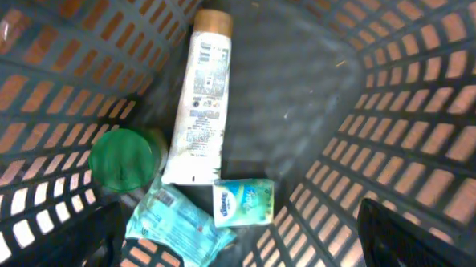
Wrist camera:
Operator: Do I correct left or right to get aligned with the teal wipes pack @ (174, 227)?
Robot: Left
Operator: If the end effector travels 600 millimetres straight along where it's pointed, does it stop short of the tan cap?
Robot: No
Operator: Along the gripper's pointing direction, how far is the fingertip plane from the teal wipes pack @ (174, 227) in millimeters? No need to be exact.
Robot: 151 millimetres
Operator: Would moving the gripper 300 millimetres in its pointing direction leave it still before the green-lidded container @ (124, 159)?
Robot: No
Operator: Is the small green-and-white tissue pack @ (244, 201) at a distance of less than 90 millimetres from the tips of the gripper fingers?
Robot: No
Operator: does the gripper need to shift right to line up with the tan cap
Robot: No
Operator: Camera view: the grey basket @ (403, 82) left or right of the gripper?
Robot: Right
Operator: Where does the green-lidded container sit, left or right, with respect to the gripper?
Robot: Left
